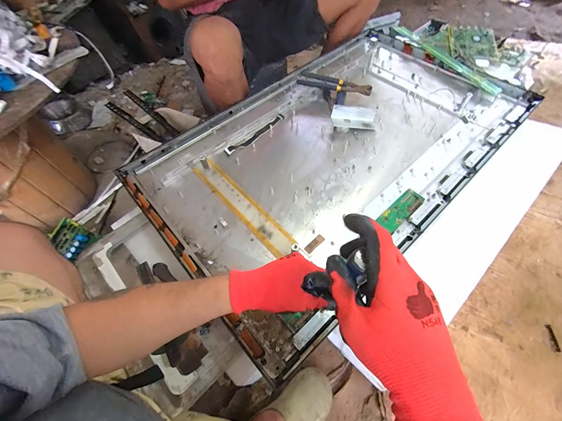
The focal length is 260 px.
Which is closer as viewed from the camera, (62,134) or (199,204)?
(199,204)

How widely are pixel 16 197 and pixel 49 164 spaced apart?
0.130 metres

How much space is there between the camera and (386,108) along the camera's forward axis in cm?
75.8

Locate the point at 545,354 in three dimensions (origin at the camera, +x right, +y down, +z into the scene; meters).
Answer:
(0.687, 0.374, 0.676)

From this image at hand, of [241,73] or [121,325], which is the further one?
[241,73]

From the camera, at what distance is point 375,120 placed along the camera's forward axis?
0.730 metres

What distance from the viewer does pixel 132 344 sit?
0.312 meters

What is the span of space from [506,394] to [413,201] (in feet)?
1.751

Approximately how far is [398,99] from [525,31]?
139.2 centimetres

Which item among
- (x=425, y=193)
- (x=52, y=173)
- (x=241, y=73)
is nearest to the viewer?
(x=425, y=193)

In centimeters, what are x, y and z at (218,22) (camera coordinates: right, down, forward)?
(-14.6, -43.5, 60.2)

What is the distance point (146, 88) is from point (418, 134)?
1340 mm

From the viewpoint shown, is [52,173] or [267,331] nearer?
[267,331]

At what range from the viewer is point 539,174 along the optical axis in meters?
0.615

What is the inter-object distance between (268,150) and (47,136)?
68.8cm

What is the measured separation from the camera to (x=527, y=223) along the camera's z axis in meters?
0.875

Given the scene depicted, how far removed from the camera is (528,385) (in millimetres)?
640

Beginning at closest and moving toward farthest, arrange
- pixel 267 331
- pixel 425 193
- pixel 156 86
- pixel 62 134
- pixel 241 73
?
1. pixel 267 331
2. pixel 425 193
3. pixel 241 73
4. pixel 62 134
5. pixel 156 86

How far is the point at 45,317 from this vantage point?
0.281 m

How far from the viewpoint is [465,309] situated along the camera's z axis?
2.443ft

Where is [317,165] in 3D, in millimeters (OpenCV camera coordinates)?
(93, -114, 657)

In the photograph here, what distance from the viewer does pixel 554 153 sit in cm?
64.6

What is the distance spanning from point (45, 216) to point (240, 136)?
754 mm
